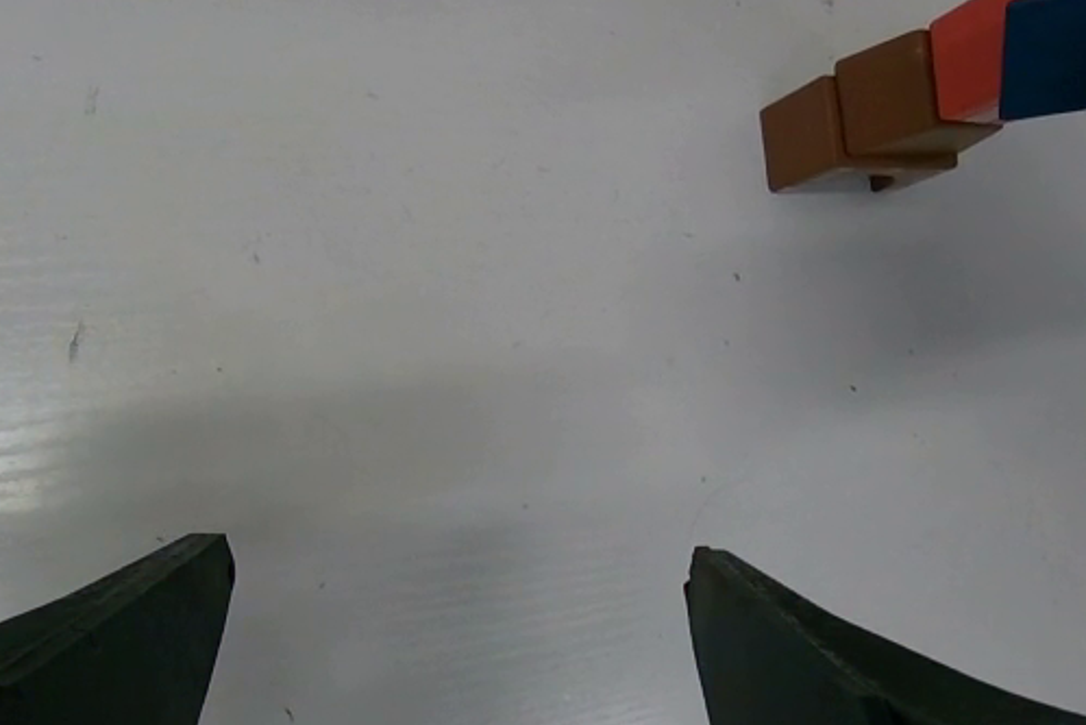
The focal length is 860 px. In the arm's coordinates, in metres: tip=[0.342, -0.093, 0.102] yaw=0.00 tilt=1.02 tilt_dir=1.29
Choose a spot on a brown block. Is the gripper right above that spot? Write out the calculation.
Brown block: pixel (886, 88)
Going straight down, the gripper lands at: (329, 550)
Gap right in the picture ≈ 0.157 m
Gap up in the picture ≈ 0.140 m
Picture right, in the arm's axes = (cos(yaw), sin(yaw)) = (cos(0.00), sin(0.00)) = (1.000, 0.000)
Picture up, in the arm's axes = (-sin(yaw), cos(yaw)) = (0.000, 1.000)
Move = gap right × picture right + gap up × picture up = 0.157 × (1.000, 0.000) + 0.140 × (0.000, 1.000) = (0.157, 0.140) m
New position = tip + move = (0.342, -0.093) + (0.157, 0.140) = (0.499, 0.047) m
Distance to move = √(0.157² + 0.140²) = 0.210 m
Lined up (within 0.02 m)? 0.210 ≥ 0.02, so no
